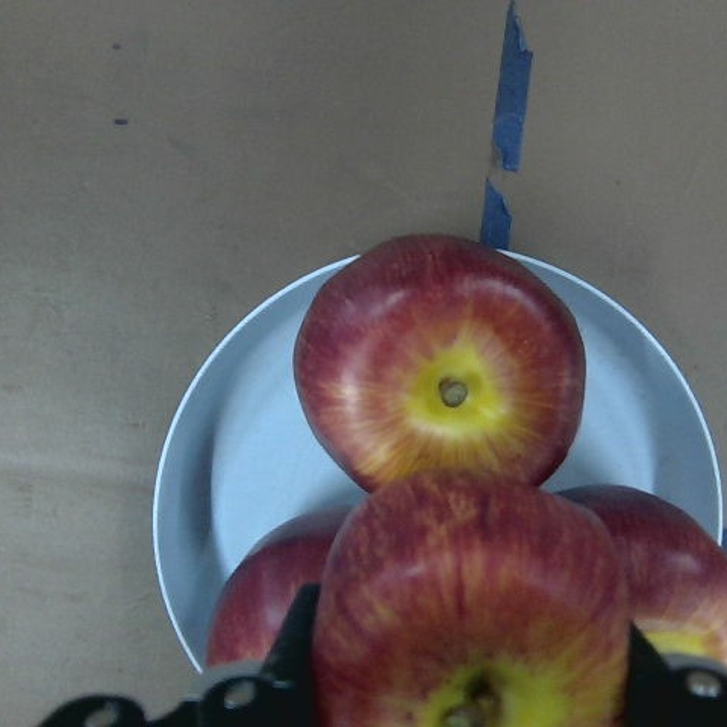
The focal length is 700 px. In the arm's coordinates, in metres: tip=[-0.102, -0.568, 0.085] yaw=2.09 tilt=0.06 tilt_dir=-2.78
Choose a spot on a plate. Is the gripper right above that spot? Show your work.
Plate: at (244, 465)
Going straight down, the gripper lands at: (449, 618)
Gap right in the image ≈ -0.062 m
Gap up in the image ≈ 0.022 m
Image right, in the arm's axes = (cos(yaw), sin(yaw)) = (cos(2.09), sin(2.09)) = (-0.496, 0.868)
Image up, in the arm's axes = (-sin(yaw), cos(yaw)) = (-0.868, -0.496)
Move = gap right × image right + gap up × image up = -0.062 × (-0.496, 0.868) + 0.022 × (-0.868, -0.496) = (0.012, -0.065) m
Target = tip + move = (-0.102, -0.568) + (0.012, -0.065) = (-0.090, -0.633) m
Length of the move = √(0.012² + (-0.065)²) = 0.066 m
Lined up (within 0.02 m)? 0.066 ≥ 0.02, so no
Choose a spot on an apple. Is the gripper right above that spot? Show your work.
Apple: at (439, 356)
Going straight down, the gripper lands at: (449, 618)
Gap right in the image ≈ 0.000 m
Gap up in the image ≈ 0.060 m
Image right, in the arm's axes = (cos(yaw), sin(yaw)) = (cos(2.09), sin(2.09)) = (-0.496, 0.868)
Image up, in the arm's axes = (-sin(yaw), cos(yaw)) = (-0.868, -0.496)
Move = gap right × image right + gap up × image up = 0.000 × (-0.496, 0.868) + 0.060 × (-0.868, -0.496) = (-0.052, -0.030) m
Target = tip + move = (-0.102, -0.568) + (-0.052, -0.030) = (-0.154, -0.598) m
Length of the move = √((-0.052)² + (-0.030)²) = 0.060 m
Lined up (within 0.02 m)? 0.060 ≥ 0.02, so no
